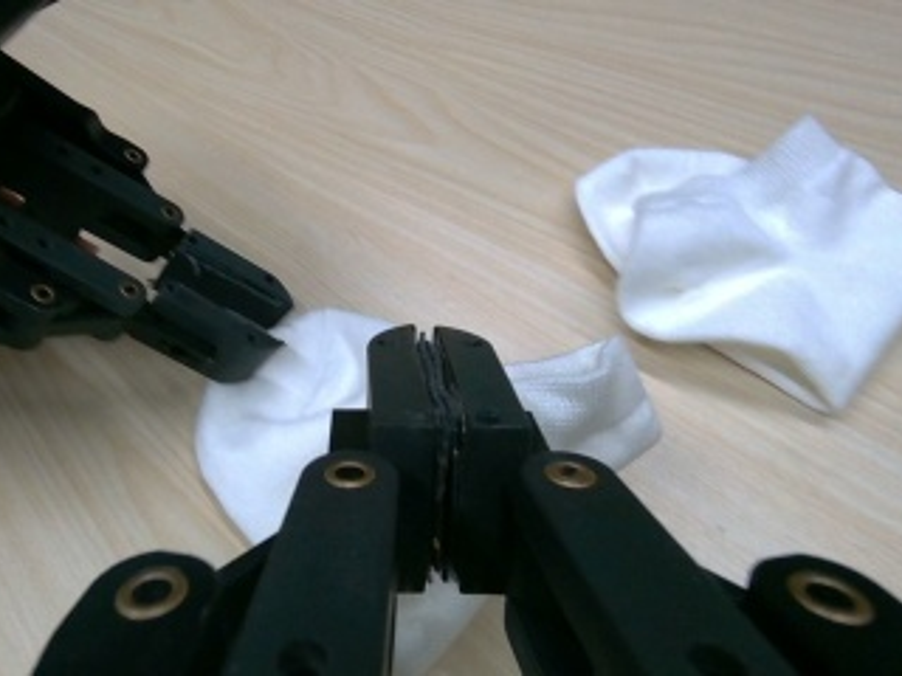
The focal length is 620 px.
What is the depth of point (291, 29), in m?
0.332
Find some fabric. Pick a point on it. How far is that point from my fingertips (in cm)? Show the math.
Where the fingertips would meet: at (419, 373), depth ≈ 11.2 cm
Fabric: at (776, 257), depth ≈ 18.2 cm
Ahead = object depth − fingertip depth = 18.2 − 11.2 = 7.0 cm
Right of the fingertips ≈ 11.3 cm
Down from the fingertips ≈ -3.0 cm
Distance = √(ahead² + right² + down²) = √(7.0² + 11.3² + (-3.0)²) = 13.6 cm
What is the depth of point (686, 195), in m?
0.195
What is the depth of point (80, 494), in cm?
18.9
